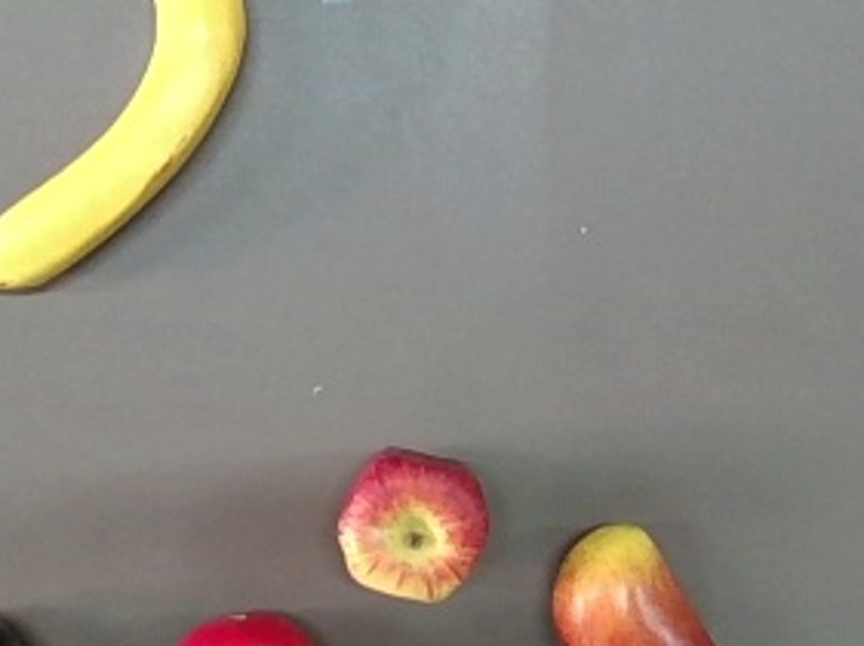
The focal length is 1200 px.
To slide the red apple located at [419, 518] until it touches the banana, which way, right or left, must the red apple be pushed as seen in the image?
1: right
2: left
Answer: 2
If a divider were set up midway between the banana and the red apple, which compartment would the banana end up in, from the camera's view: left or right?
1: right
2: left
Answer: 2
If you read the image row by row starting at the bottom edge, which of the banana or the red apple comes up first?
1: the red apple
2: the banana
Answer: 1
After mirroring the image left-to-right, which would appear higher, the red apple or the banana?
1: the red apple
2: the banana
Answer: 2
